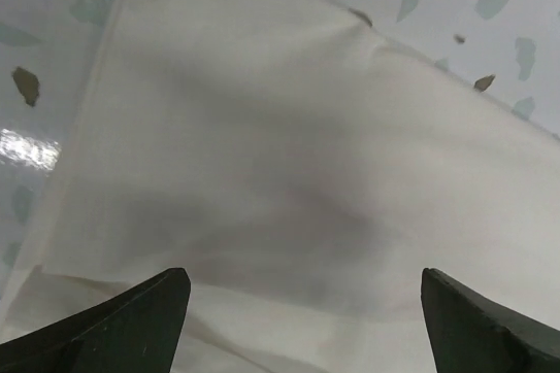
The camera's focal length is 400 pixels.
In gripper-forward terms, how far away is the white cloth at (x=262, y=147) from the tips in cm? Answer in JSON. Answer: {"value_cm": 4.8}
Before grasping the white cloth, should you move the gripper right? Answer in JSON. Answer: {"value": false}
